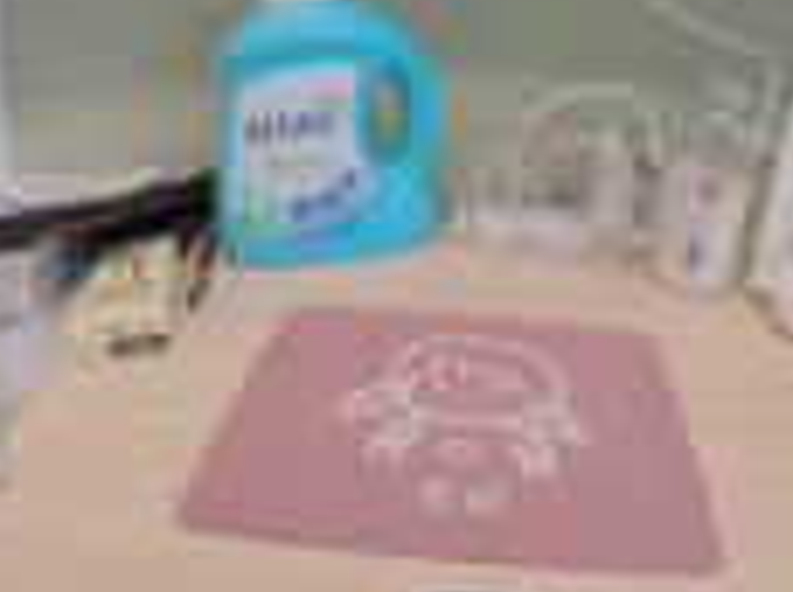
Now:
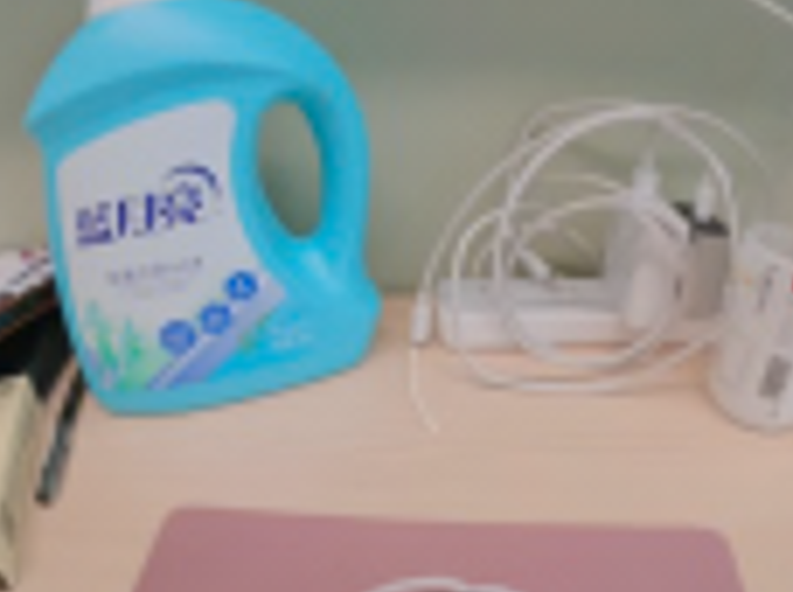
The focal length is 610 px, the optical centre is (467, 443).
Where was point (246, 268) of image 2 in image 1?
[355, 167]
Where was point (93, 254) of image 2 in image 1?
[255, 148]
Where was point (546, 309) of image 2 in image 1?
[542, 216]
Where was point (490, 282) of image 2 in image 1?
[506, 202]
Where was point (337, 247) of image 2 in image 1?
[409, 167]
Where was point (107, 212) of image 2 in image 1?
[271, 121]
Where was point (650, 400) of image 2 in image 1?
[611, 275]
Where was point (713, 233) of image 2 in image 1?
[657, 173]
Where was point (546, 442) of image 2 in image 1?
[539, 288]
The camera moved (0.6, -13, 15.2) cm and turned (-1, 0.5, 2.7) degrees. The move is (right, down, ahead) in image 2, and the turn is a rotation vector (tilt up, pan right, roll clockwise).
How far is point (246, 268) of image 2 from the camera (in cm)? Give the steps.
In image 1: (355, 167)
Lens distortion: too large to triangulate
Depth ≈ 27.8 cm
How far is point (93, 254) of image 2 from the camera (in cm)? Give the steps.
In image 1: (255, 148)
Lens distortion: too large to triangulate
Depth ≈ 24.4 cm
